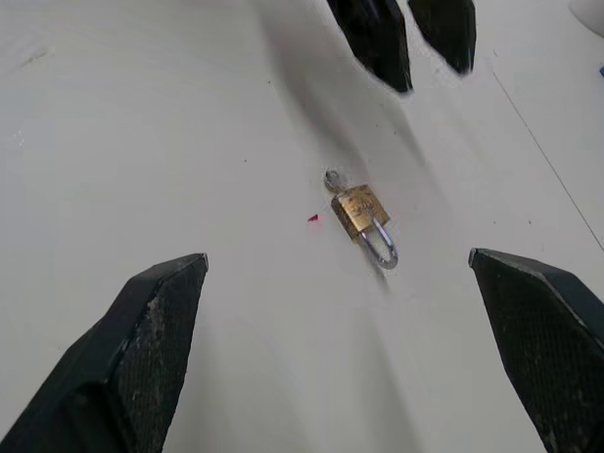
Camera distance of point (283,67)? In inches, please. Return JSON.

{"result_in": 9.4}

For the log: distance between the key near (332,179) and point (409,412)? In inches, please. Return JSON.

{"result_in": 4.8}

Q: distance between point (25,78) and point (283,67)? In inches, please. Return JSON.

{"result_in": 5.3}

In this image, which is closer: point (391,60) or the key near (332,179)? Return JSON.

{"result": "point (391,60)"}

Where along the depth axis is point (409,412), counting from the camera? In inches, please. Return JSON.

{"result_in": 6.6}

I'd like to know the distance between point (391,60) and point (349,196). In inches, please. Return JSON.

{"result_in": 2.7}

